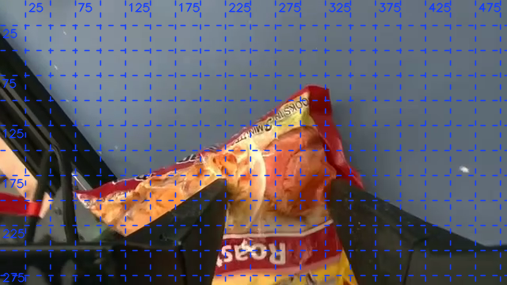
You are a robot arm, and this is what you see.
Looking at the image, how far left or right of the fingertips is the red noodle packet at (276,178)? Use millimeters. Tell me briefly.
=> Roughly 2 mm to the left.
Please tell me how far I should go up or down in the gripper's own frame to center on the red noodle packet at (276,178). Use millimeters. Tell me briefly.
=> Just 11 mm up.
